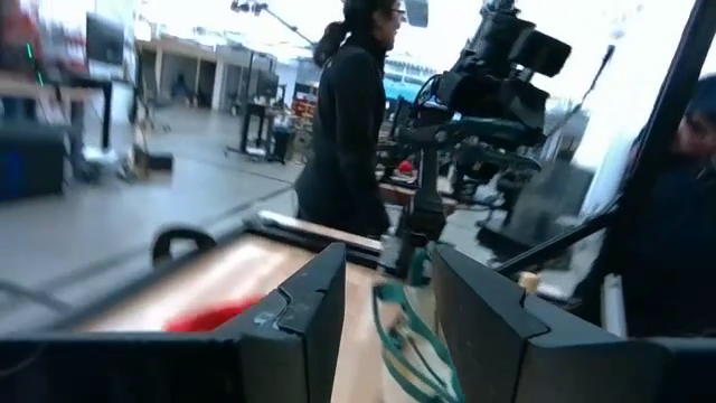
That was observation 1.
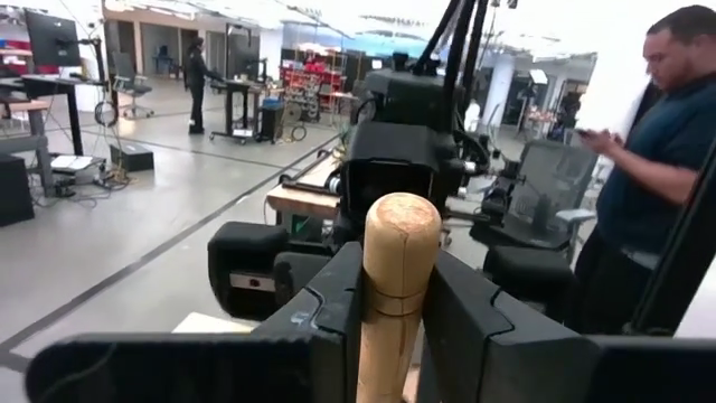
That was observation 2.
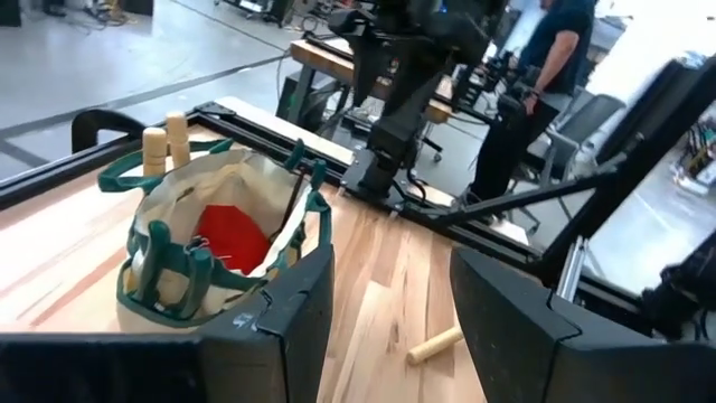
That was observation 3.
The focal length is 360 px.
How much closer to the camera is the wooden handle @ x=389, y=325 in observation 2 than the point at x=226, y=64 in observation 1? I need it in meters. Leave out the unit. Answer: 4.70
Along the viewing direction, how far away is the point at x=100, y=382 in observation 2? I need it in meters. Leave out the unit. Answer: 0.04
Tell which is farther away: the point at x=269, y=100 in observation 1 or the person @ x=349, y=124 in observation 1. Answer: point at x=269, y=100 in observation 1
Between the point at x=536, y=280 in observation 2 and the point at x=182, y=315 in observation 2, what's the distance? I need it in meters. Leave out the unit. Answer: 2.25
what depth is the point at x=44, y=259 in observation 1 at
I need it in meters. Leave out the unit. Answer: 2.02
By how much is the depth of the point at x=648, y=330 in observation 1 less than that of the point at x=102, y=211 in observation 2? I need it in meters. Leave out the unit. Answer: 2.36
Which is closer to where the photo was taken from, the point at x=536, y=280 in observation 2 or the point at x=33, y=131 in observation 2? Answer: point at x=536, y=280 in observation 2
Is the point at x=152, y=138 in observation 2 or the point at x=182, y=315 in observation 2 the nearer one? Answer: point at x=182, y=315 in observation 2
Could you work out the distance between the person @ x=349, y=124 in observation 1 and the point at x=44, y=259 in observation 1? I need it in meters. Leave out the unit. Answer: 2.08
